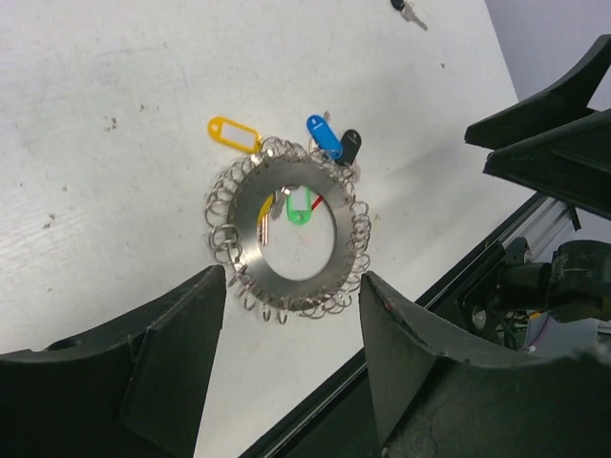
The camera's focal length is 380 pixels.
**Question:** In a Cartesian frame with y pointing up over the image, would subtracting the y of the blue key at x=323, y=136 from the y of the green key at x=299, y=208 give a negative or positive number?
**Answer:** negative

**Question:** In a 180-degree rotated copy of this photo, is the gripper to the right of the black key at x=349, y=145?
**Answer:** yes

